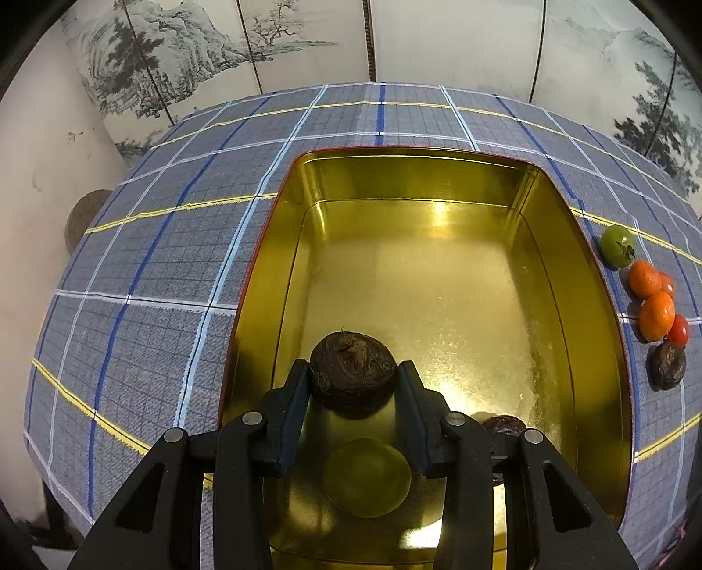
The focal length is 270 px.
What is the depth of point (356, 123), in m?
0.275
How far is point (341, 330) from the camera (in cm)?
14.9
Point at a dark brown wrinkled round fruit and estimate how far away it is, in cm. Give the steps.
Pixel: (352, 368)
Endpoints: (311, 372), (394, 378)
Apparent size = √((394 - 311)² + (378 - 372)²) = 83 px
Physical size ≈ 3.5 cm
Distance = focal length · physical size / apparent size = 270 · 3.5 / 83 = 11.4 cm
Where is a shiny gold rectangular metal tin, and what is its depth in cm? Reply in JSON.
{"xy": [459, 258], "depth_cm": 16.5}
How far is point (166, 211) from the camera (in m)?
0.232
